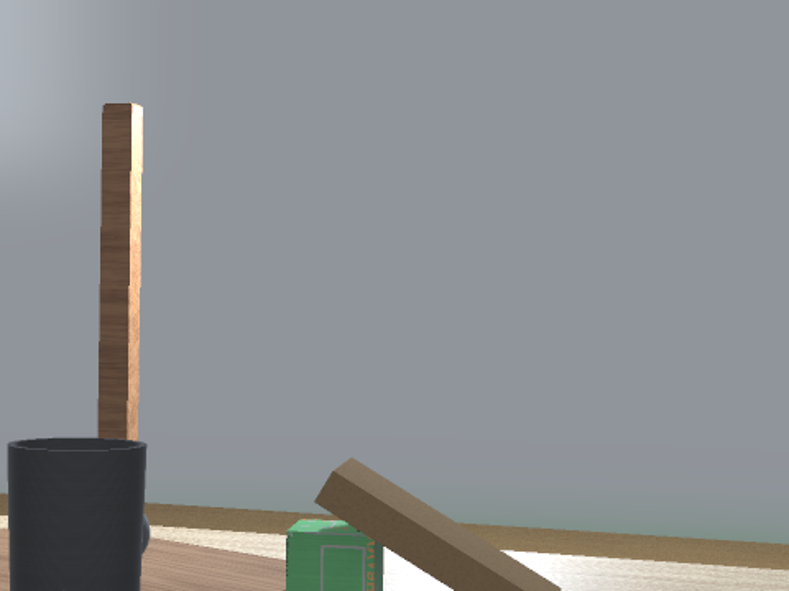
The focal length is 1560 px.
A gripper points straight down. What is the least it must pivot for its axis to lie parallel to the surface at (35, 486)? 2 degrees.
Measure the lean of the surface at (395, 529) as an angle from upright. 0 degrees.
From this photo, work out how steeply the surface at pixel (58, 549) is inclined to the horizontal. 88 degrees.
